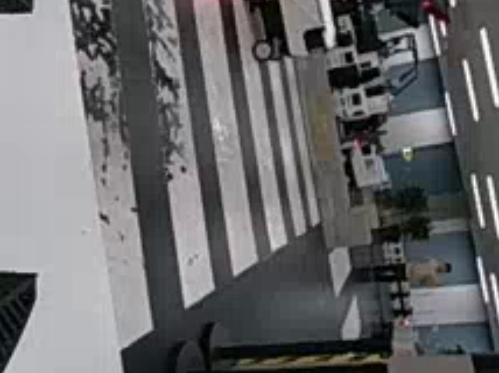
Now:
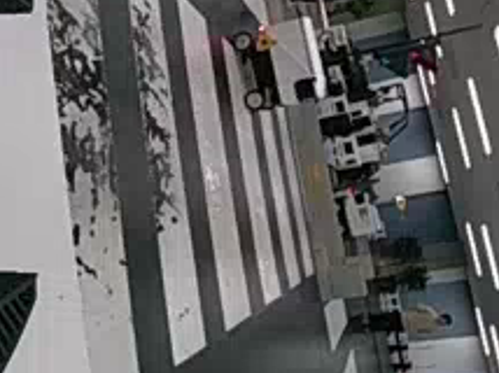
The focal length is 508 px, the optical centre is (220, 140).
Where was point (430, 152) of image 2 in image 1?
[438, 104]
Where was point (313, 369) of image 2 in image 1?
[317, 313]
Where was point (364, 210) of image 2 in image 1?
[371, 162]
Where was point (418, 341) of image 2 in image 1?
[419, 288]
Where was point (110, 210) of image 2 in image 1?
[121, 159]
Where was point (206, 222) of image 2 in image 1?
[214, 172]
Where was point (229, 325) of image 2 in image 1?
[237, 270]
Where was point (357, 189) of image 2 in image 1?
[364, 141]
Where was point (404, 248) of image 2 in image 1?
[409, 199]
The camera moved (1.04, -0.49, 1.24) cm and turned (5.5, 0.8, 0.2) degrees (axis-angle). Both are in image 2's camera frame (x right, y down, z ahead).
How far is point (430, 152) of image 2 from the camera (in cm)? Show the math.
In image 1: (438, 104)
Lens distortion: small
Corrected for the turn = (438, 104) rotated by (-5.5, -0.8, -0.2) degrees = (429, 152)
Disparity in x = 429 - 430 = -1 px, too small to triangulate
Depth: about 1387.8 cm
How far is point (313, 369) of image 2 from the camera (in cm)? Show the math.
In image 1: (317, 313)
Lens distortion: small
Corrected for the turn = (317, 313) rotated by (-5.5, -0.8, -0.2) degrees = (314, 369)
Disparity in x = 314 - 313 = 1 px, too small to triangulate
Depth: about 507.1 cm
